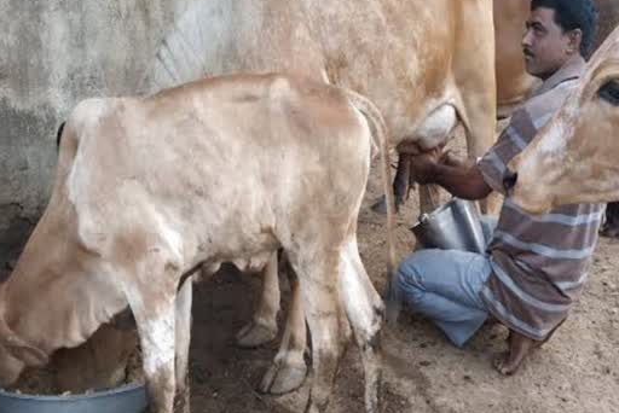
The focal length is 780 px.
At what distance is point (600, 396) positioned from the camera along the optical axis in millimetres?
3386

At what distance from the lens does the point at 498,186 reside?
8.91ft

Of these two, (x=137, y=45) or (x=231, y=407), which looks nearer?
(x=231, y=407)

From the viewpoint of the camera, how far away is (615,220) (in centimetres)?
538

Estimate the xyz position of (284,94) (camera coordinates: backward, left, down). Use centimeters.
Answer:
(-274, 9, -39)

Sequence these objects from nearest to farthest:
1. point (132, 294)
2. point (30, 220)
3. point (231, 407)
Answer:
point (132, 294), point (231, 407), point (30, 220)

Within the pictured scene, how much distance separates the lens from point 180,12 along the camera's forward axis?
137 inches

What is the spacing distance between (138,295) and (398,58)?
1889 mm

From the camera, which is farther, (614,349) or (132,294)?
(614,349)

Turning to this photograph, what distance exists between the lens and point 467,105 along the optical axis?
4615 millimetres

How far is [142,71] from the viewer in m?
4.39

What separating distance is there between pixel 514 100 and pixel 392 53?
6.86 ft

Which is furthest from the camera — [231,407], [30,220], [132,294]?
[30,220]

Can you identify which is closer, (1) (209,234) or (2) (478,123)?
(1) (209,234)

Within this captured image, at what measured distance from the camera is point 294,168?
2716mm

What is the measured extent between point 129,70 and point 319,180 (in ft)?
7.14

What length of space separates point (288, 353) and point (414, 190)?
134 inches

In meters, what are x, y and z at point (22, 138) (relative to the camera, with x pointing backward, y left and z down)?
(-3.83, 1.36, -0.33)

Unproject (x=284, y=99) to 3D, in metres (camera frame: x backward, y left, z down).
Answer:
(-2.73, 0.09, -0.37)

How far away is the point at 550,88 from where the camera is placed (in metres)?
3.16

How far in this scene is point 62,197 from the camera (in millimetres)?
2740

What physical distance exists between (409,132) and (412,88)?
1.01 feet

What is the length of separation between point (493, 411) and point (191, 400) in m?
1.26
